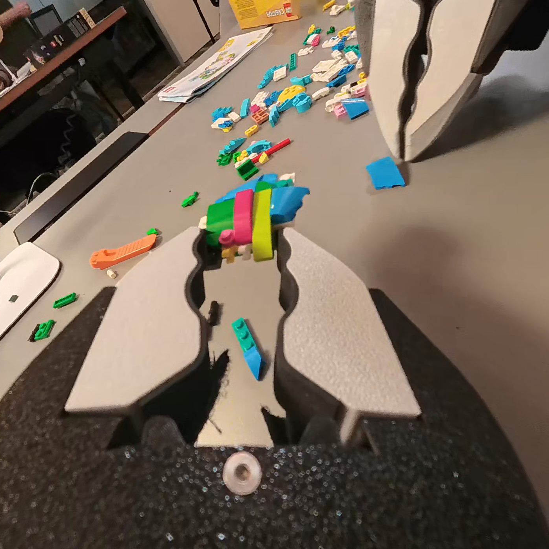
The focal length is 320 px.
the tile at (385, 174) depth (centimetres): 21.0
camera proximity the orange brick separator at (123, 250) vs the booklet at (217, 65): orange brick separator
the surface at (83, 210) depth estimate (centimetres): 39.3
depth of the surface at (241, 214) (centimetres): 13.1
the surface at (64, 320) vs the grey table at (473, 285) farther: surface at (64, 320)
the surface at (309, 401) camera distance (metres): 0.072
